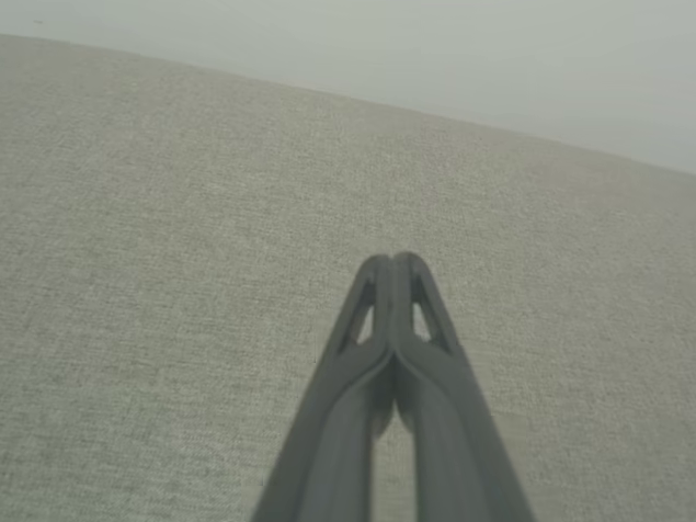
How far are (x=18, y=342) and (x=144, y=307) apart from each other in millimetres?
47

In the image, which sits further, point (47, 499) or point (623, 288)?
point (623, 288)

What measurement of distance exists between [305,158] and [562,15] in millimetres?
407

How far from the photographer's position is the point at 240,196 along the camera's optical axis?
31.7cm

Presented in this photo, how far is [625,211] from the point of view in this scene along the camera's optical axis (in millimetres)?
384

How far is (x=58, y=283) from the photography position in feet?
0.82

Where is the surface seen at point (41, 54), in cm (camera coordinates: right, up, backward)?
(-23.7, 16.1, -43.8)

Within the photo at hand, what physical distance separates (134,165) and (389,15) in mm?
391

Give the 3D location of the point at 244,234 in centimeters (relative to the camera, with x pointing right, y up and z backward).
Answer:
(-5.3, 1.5, -29.3)

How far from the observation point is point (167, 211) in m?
0.30

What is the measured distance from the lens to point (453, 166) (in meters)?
0.39

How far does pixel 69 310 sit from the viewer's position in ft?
0.79

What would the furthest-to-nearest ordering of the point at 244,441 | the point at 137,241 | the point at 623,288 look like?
the point at 623,288, the point at 137,241, the point at 244,441

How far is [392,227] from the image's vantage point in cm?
31.7

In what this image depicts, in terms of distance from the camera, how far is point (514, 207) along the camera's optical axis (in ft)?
1.17

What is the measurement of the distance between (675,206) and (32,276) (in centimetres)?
43.5

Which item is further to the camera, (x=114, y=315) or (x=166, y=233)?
(x=166, y=233)

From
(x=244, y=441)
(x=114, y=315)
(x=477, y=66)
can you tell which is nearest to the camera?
(x=244, y=441)

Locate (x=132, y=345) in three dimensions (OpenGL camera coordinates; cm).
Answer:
(-8.6, -3.4, -23.2)

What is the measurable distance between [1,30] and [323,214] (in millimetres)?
579

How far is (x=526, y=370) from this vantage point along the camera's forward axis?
9.94 inches

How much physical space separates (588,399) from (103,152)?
0.975 ft

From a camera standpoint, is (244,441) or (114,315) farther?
(114,315)
